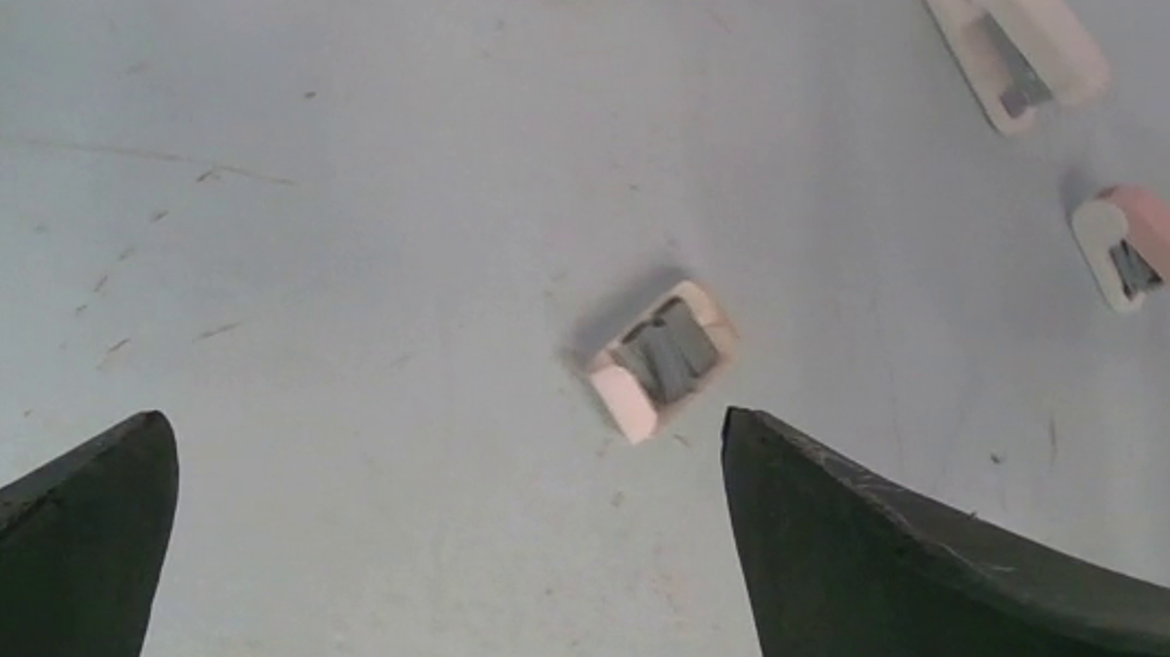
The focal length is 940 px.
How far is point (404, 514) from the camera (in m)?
0.293
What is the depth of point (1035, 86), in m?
0.462
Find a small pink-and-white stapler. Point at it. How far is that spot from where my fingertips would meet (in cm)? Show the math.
Where the fingertips would meet: at (449, 436), depth ~ 14.9 cm
Small pink-and-white stapler: at (1144, 249), depth ~ 47.3 cm
Ahead = object depth - fingertip depth = 47.3 - 14.9 = 32.4 cm
Right of the fingertips ~ 35.1 cm
Down from the fingertips ~ -5.5 cm
Total distance = sqrt(ahead**2 + right**2 + down**2) = sqrt(32.4**2 + 35.1**2 + (-5.5)**2) = 48.1 cm
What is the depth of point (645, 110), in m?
0.372
